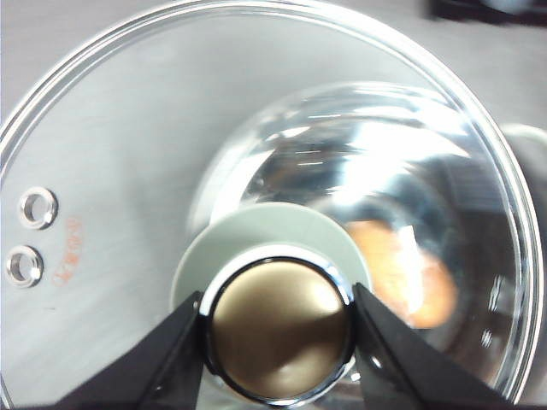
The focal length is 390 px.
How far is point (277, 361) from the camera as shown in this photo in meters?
0.106

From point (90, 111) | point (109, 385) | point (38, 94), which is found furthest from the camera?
point (90, 111)

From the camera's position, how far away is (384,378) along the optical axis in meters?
0.092

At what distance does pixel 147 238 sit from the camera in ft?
1.285

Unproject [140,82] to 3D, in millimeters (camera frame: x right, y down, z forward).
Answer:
(-156, -133, 423)

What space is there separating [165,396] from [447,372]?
59 millimetres

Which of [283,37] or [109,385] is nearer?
[109,385]

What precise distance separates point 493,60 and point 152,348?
0.466m

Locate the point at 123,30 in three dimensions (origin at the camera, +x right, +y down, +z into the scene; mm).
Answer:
(-62, -67, 149)

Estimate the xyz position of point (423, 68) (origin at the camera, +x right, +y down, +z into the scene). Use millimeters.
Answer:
(60, -59, 168)

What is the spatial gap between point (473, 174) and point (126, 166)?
0.337 metres

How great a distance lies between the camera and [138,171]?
0.404 meters

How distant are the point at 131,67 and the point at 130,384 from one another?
421mm

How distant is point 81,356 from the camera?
371mm

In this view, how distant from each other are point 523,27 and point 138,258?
48.5 cm

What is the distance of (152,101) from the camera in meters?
0.419

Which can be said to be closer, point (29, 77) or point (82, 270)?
point (82, 270)

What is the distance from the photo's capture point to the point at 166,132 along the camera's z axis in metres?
0.412

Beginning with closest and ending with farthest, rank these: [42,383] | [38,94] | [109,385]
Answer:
[109,385]
[38,94]
[42,383]

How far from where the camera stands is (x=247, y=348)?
0.105 meters

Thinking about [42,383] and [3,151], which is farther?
[42,383]

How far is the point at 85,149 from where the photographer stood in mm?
409
